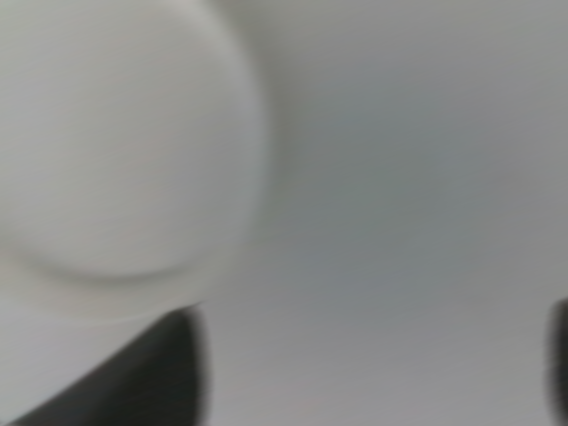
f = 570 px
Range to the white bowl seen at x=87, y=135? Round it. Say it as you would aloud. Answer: Twenty-nine centimetres.
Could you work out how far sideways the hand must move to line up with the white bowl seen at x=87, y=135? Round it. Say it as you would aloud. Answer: Fourteen centimetres to the left.
